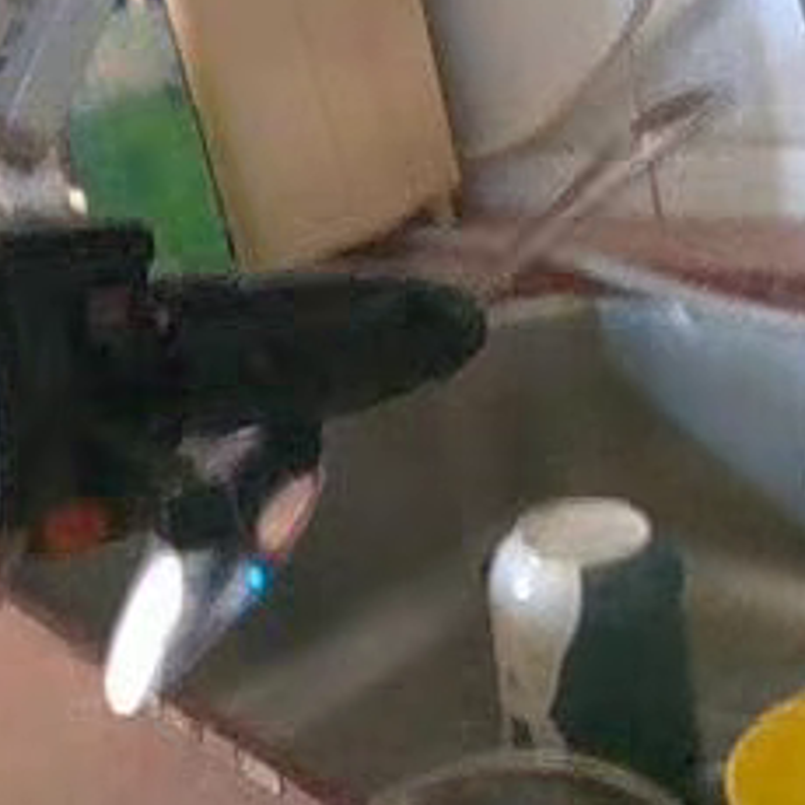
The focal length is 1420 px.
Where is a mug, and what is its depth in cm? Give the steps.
Position in the image: (586, 586)
Endpoints: (577, 497), (601, 759)
Apparent size = sqrt((601 - 577)^2 + (759 - 497)^2) = 263 px
True size ≈ 10.4 cm
Distance = focal length * true size / apparent size = 1420 * 10.4 / 263 = 56.2 cm
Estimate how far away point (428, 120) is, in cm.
78.4
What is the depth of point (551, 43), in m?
0.750
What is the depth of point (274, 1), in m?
0.717
